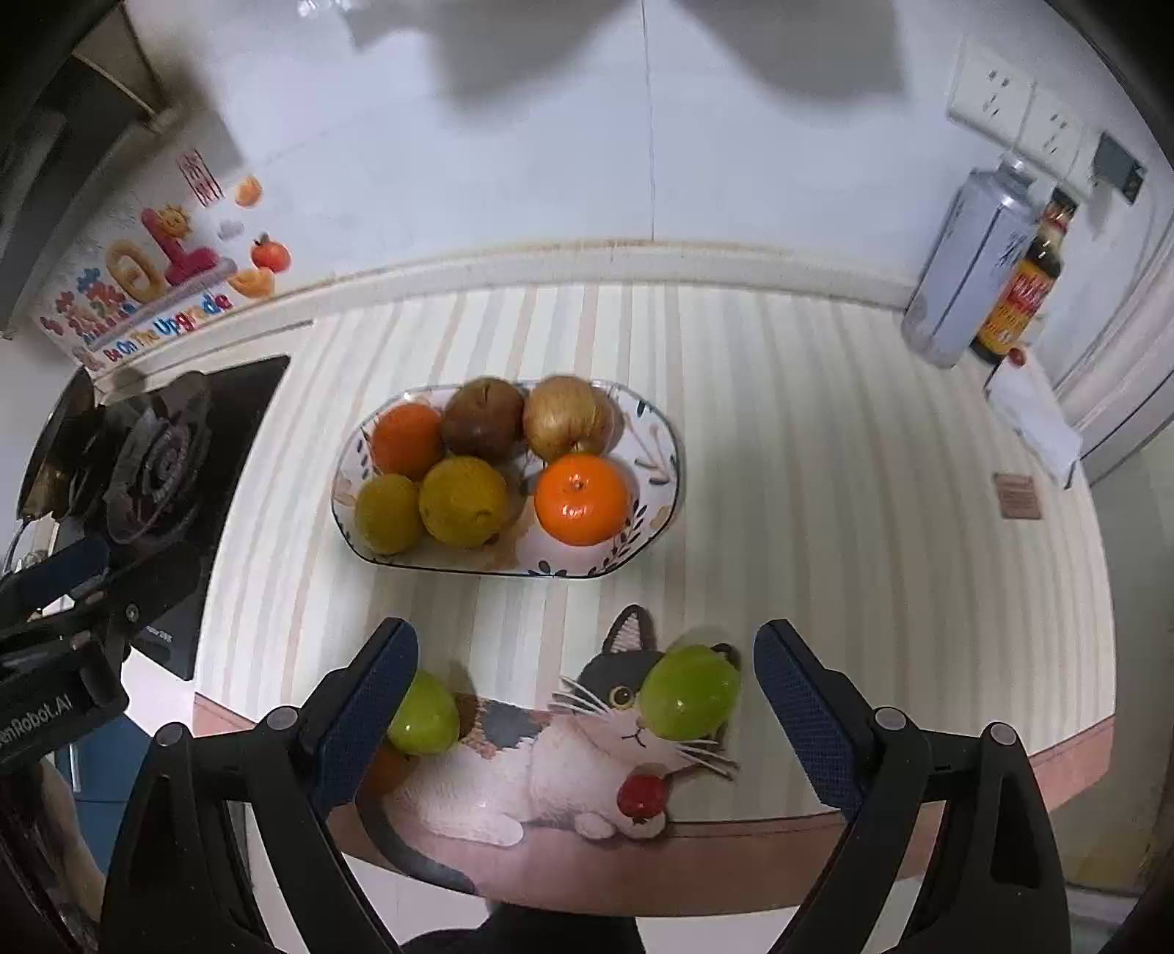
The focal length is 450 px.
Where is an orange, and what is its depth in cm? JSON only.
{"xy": [580, 494], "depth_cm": 28.3}
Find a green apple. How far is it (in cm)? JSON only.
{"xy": [687, 697], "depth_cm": 23.3}
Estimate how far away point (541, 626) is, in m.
0.31
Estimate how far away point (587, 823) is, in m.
0.24
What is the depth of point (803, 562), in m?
0.30
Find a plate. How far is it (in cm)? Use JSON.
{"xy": [646, 452], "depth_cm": 33.4}
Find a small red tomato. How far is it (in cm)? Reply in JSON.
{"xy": [271, 256], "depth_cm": 39.1}
